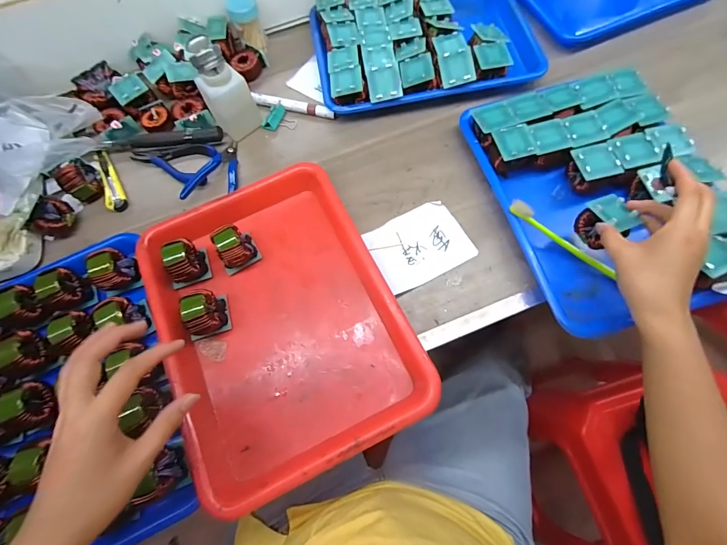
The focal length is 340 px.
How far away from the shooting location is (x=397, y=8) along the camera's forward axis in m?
0.537

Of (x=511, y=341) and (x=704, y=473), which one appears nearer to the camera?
(x=704, y=473)

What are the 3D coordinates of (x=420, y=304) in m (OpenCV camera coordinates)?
(0.067, 0.039, 0.406)

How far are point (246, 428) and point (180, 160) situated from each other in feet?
1.291

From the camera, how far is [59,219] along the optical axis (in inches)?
18.10

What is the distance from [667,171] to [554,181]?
5.56 inches

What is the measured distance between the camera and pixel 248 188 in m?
0.443

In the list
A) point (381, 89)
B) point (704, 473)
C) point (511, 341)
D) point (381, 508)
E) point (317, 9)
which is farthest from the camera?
point (511, 341)

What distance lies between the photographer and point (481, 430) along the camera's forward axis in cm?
57.8

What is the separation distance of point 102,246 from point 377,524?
0.451 metres

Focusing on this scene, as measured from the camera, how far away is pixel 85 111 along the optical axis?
0.496 metres

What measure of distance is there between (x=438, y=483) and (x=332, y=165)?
1.511 feet

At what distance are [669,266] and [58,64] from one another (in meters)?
0.856

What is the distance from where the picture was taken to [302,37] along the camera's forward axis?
59.6 cm

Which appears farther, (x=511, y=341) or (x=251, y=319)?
(x=511, y=341)

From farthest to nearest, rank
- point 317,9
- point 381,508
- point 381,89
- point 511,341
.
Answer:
1. point 511,341
2. point 317,9
3. point 381,89
4. point 381,508

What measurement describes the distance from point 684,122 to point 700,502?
20.13 inches

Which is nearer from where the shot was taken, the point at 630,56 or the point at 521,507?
the point at 521,507

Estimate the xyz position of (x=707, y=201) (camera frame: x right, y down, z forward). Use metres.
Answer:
(0.301, -0.062, 0.299)

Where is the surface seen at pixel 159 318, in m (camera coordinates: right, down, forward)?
(-0.233, 0.052, 0.389)

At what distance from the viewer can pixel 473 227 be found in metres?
0.443

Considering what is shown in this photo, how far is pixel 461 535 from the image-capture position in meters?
0.363

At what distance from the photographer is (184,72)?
50.7 cm
